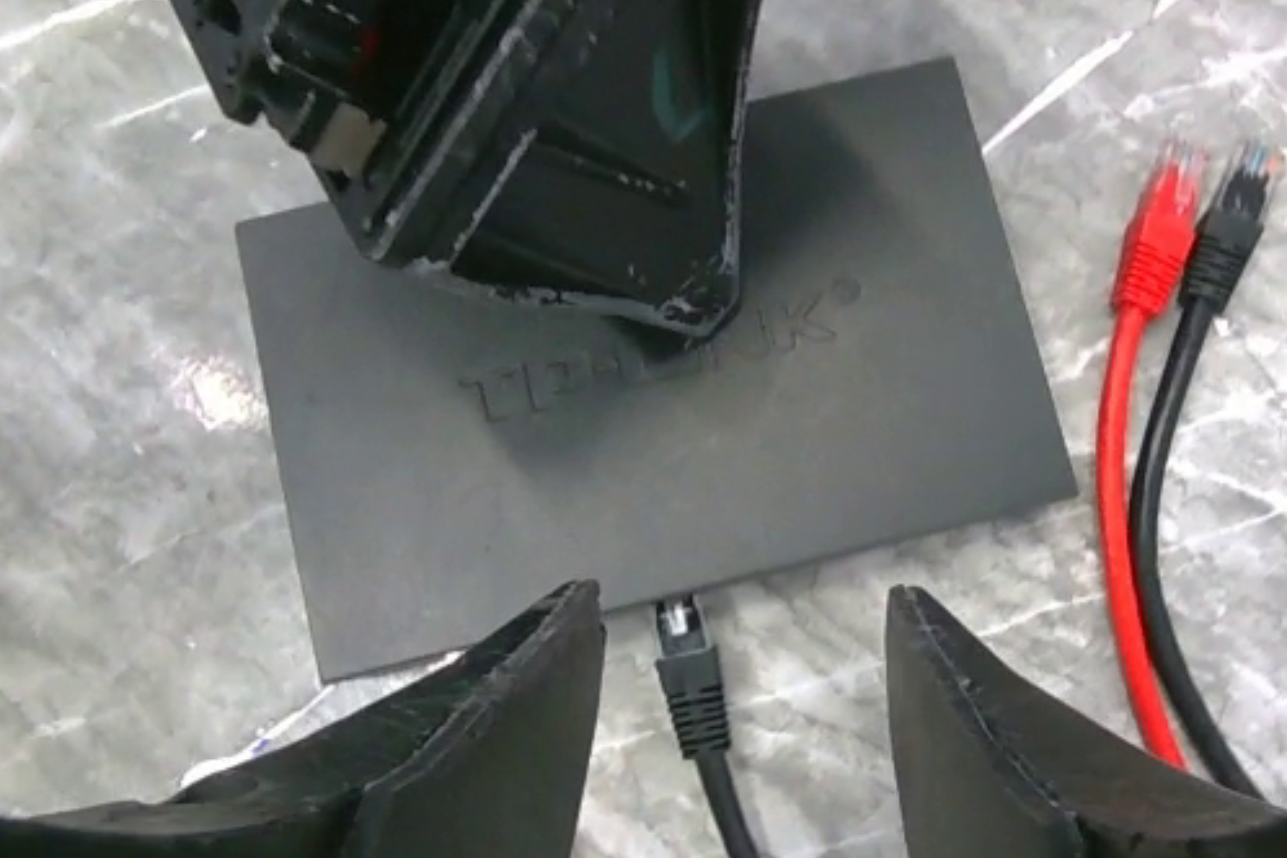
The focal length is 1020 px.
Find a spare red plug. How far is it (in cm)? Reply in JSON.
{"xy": [1164, 220], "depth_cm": 23.0}
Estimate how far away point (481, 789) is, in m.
0.092
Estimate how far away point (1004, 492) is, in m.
0.208
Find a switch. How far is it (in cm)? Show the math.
Location: (926, 363)
Opposite edges: (278, 454), (1017, 278)
Apparent size = √((1017 − 278)² + (454 − 278)²) = 760 px
Actual size ≈ 15.7 cm
Distance = focal length × actual size / apparent size = 1020 × 15.7 / 760 = 21.1 cm
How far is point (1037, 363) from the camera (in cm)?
21.1
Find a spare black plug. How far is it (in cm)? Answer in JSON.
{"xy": [1231, 210], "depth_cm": 23.2}
